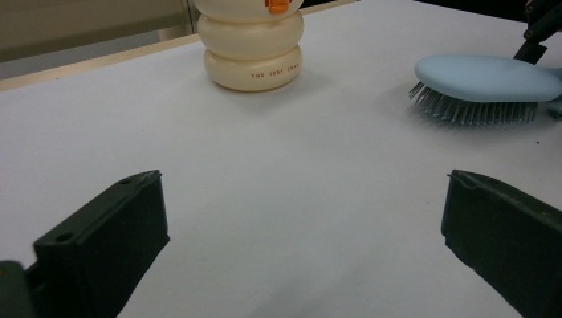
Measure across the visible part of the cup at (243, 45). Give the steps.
Actual span ≈ 9.0 cm
Opposite edges: (204, 45), (298, 45)
Apparent span = 298 - 204 = 94 px
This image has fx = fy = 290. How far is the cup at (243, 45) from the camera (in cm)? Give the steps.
Depth = focal length · actual span / apparent span = 290 · 9.0 / 94 = 27.8 cm
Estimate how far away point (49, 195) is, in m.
0.19
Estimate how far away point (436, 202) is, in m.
0.18
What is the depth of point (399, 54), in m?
0.36
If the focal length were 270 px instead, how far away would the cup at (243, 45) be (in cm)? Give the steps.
Depth = focal length · actual span / apparent span = 270 · 9.0 / 94 = 25.9 cm
